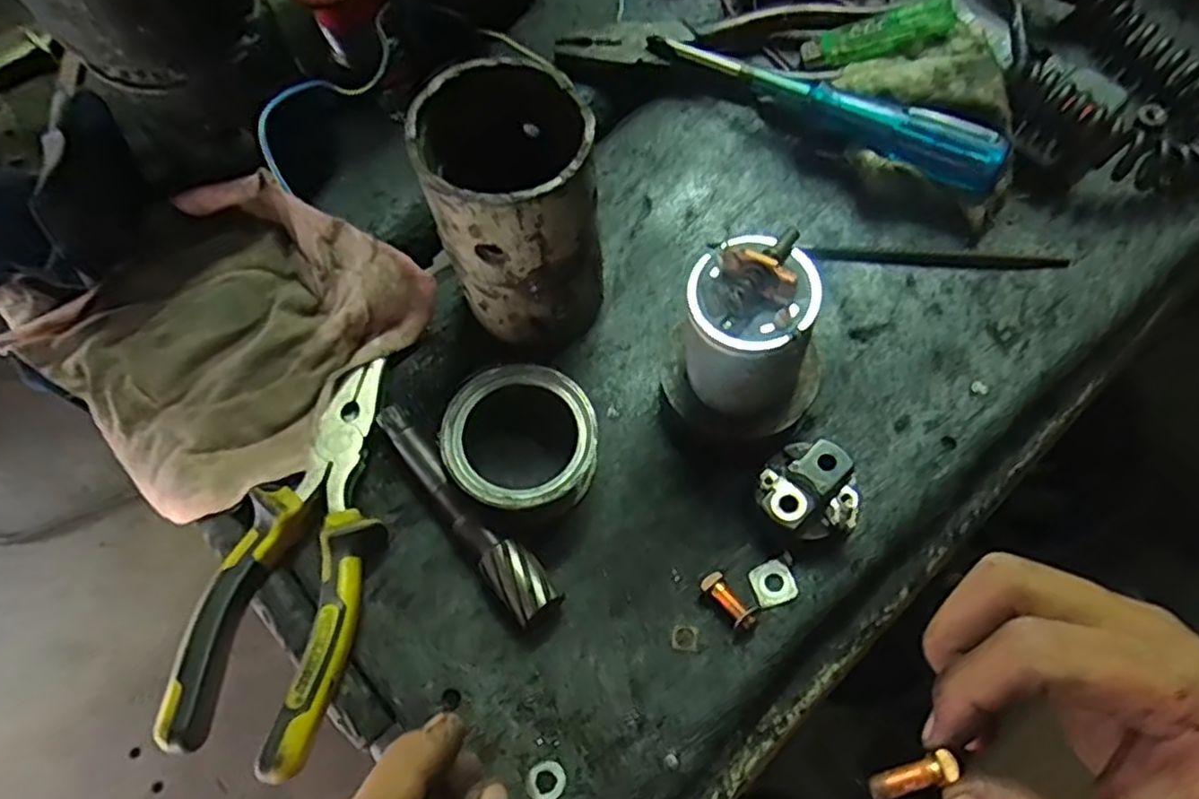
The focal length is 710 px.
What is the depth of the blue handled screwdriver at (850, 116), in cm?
36.5
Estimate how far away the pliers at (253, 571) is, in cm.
28.8
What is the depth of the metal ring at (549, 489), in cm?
31.1
